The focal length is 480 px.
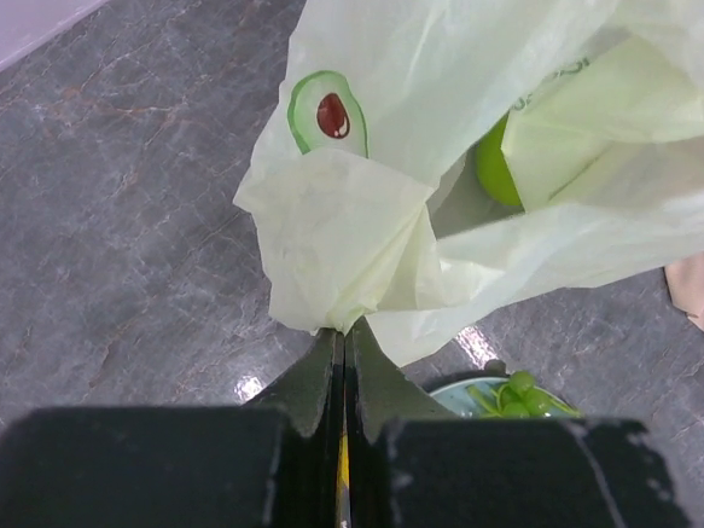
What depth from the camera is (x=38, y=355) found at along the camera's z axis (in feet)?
1.149

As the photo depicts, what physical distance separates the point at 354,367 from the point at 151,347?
30.2cm

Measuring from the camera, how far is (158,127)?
0.362 metres

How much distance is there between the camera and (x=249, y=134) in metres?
0.369

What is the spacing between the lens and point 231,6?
37.0 centimetres

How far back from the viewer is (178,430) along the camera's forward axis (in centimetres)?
3.3

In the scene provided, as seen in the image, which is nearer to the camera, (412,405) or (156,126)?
(412,405)

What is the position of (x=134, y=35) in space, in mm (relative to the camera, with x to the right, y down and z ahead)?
(-168, -176, 362)

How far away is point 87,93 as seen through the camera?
0.357 m

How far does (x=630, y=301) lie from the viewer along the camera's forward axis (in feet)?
1.304

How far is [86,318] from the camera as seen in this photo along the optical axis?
354mm

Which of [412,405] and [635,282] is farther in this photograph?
[635,282]

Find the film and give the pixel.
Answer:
(347, 257)

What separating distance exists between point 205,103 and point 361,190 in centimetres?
28.5

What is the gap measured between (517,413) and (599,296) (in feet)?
0.425

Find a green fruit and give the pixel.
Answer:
[495,167]

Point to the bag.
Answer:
(441, 82)

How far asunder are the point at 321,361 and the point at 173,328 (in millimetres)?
289

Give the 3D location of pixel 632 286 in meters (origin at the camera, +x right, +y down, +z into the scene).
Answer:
(0.237, 0.019, 0.398)

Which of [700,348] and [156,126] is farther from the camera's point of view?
[700,348]
